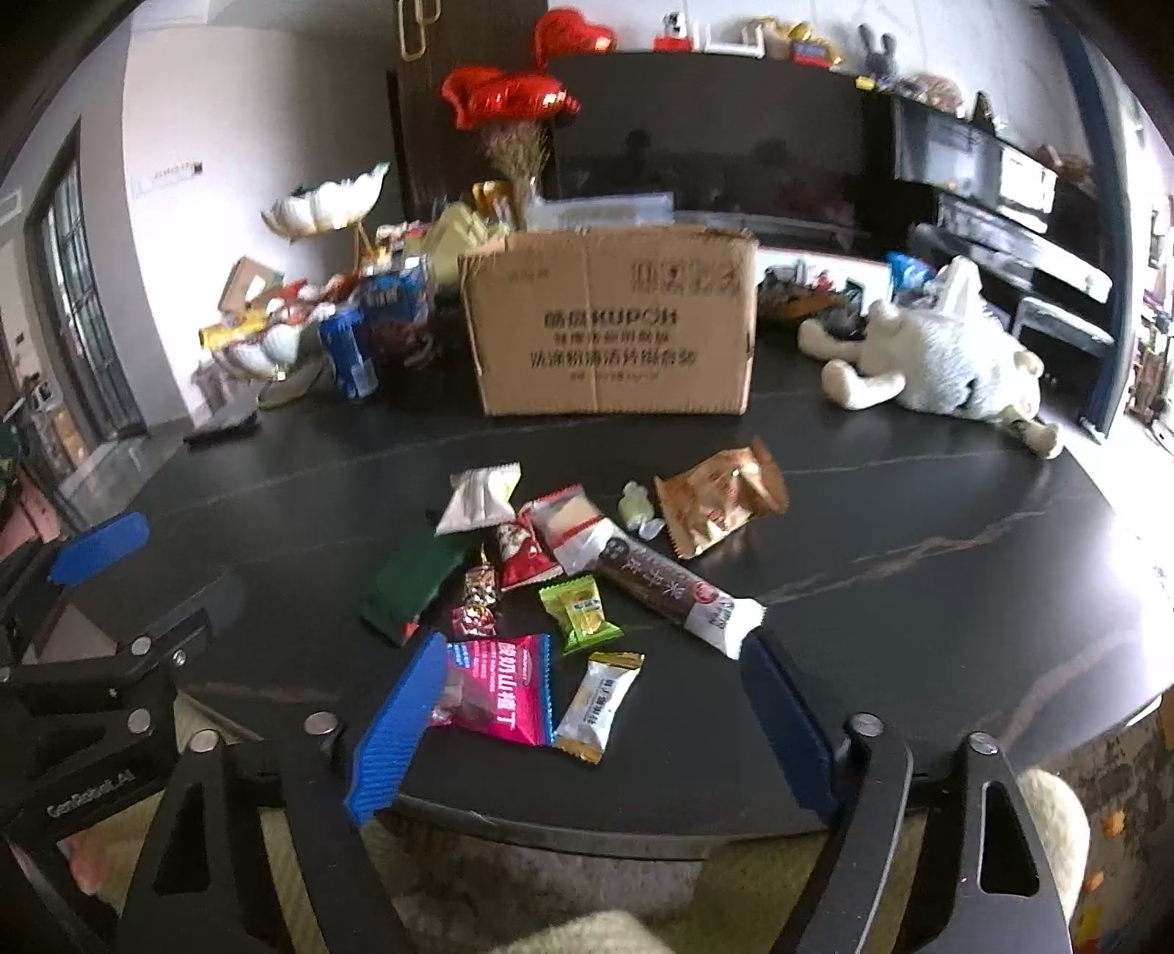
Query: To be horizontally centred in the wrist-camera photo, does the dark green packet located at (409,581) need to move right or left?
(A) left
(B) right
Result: B
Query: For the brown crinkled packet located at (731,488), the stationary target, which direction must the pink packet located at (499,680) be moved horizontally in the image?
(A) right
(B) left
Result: A
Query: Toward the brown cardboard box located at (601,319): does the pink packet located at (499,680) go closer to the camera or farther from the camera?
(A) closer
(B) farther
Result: B
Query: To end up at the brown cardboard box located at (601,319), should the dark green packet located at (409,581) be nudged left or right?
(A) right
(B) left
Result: A
